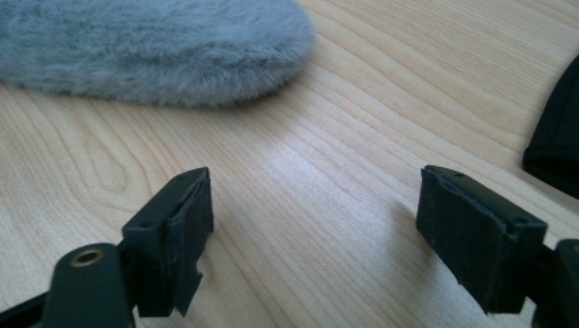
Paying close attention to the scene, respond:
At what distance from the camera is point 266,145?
0.396 ft

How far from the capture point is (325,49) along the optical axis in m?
0.149

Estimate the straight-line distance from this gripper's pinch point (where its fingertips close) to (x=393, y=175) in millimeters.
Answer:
31

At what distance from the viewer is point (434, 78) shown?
0.139 m

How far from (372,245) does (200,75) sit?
3.39 inches

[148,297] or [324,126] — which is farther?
[324,126]

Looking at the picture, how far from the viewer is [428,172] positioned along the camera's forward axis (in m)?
0.085

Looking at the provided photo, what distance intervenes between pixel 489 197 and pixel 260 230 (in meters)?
0.068

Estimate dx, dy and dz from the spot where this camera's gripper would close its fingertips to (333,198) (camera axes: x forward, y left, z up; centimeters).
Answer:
(-0.3, -0.8, -0.6)

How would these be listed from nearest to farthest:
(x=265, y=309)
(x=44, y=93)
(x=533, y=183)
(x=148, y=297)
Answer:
(x=148, y=297)
(x=265, y=309)
(x=533, y=183)
(x=44, y=93)

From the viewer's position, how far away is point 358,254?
0.099 m

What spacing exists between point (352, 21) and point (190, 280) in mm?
150

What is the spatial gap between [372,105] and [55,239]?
0.131m

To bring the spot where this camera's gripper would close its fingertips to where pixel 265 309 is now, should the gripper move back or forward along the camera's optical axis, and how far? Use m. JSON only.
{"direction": "back", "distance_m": 0.022}

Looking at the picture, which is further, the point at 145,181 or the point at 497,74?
the point at 497,74

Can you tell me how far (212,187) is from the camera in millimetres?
111

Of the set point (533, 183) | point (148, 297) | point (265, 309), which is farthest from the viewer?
point (533, 183)

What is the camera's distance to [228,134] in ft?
0.404

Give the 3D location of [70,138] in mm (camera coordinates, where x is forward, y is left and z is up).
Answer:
(122, 91, 10)

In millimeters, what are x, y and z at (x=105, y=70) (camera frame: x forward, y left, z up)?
(116, 72, 37)

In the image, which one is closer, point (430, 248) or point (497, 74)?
point (430, 248)

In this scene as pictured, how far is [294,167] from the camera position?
0.116m

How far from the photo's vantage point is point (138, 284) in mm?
61

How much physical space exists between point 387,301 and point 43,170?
0.134 metres

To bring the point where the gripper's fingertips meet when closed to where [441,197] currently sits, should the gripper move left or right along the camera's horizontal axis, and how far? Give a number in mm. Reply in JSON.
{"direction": "right", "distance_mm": 31}

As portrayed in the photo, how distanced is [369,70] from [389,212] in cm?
7.1

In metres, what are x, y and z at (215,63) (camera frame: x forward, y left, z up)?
(0.106, 0.026, 0.036)
